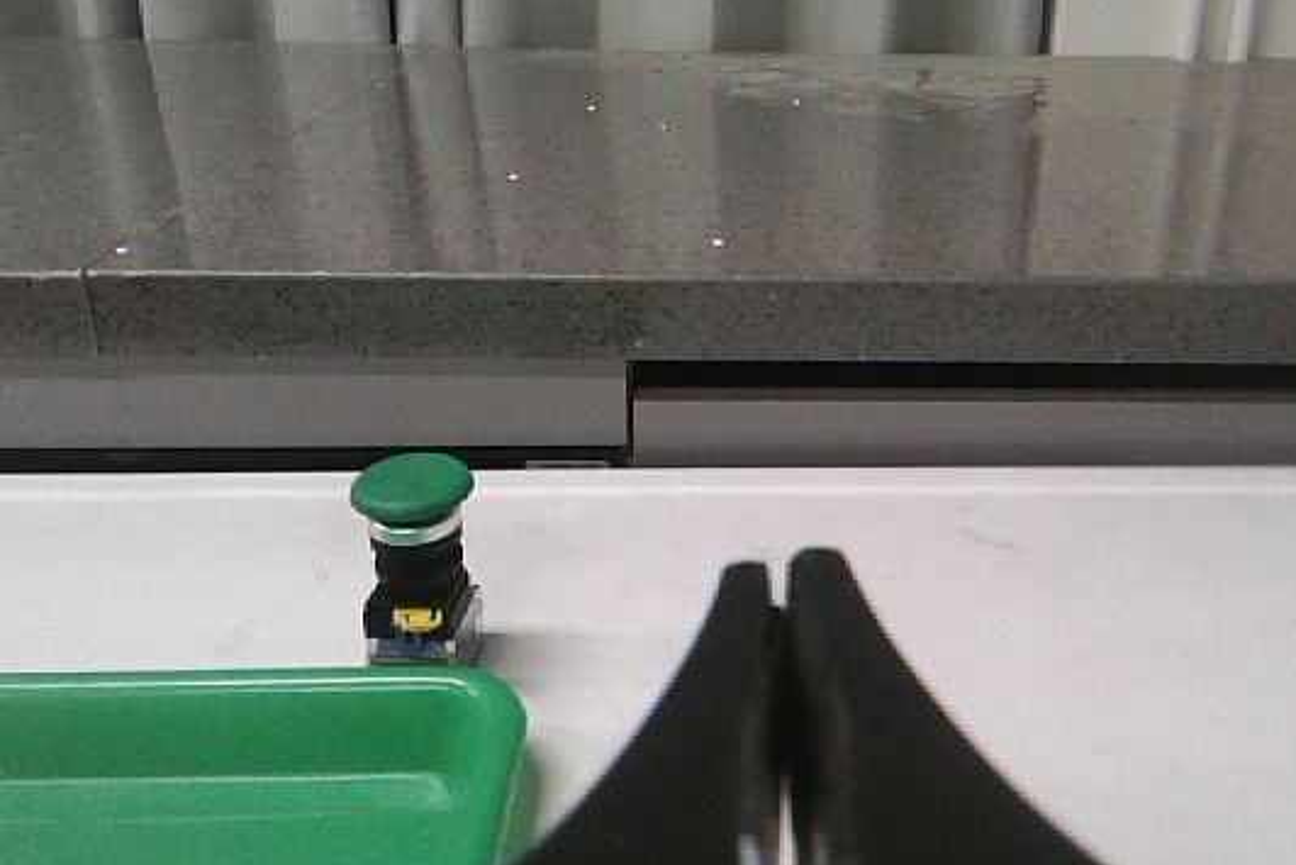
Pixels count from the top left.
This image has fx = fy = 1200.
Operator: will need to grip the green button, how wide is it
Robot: 3.7 centimeters
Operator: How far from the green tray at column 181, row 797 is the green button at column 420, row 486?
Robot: 11.4 centimeters
